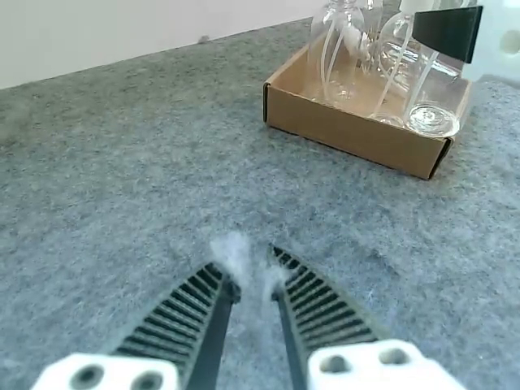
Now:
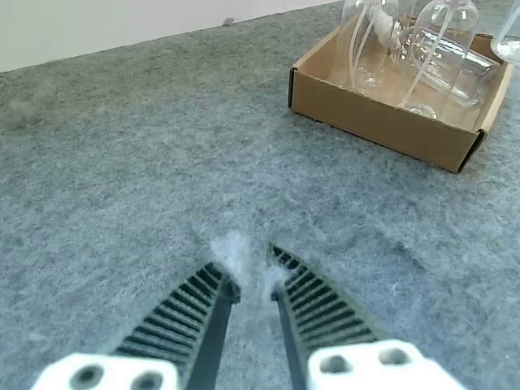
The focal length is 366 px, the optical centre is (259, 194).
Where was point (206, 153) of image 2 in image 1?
[183, 170]
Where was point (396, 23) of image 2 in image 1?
[364, 35]
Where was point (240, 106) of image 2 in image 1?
[217, 122]
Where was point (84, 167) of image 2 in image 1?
[60, 188]
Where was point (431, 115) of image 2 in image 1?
[401, 125]
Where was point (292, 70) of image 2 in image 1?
[266, 85]
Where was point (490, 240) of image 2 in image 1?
[461, 244]
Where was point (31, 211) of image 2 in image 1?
[5, 235]
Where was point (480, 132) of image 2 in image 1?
[447, 139]
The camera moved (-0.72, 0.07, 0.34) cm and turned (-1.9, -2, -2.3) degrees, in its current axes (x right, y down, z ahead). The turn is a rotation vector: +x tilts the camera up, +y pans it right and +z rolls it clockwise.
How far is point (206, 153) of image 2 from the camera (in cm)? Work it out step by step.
Same point in image 1: (183, 170)
Lens distortion: small
With the camera's turn undone = (183, 170) rotated by (1.9, 2, 2.3) degrees = (197, 155)
Shift in x = 197 − 206 = -9 px, too small to triangulate
Depth ≈ 28.8 cm
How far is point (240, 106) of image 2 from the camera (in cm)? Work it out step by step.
Same point in image 1: (217, 122)
Lens distortion: small
With the camera's turn undone = (217, 122) rotated by (1.9, 2, 2.3) degrees = (233, 108)
Shift in x = 233 − 240 = -7 px, too small to triangulate
Depth ≈ 32.9 cm
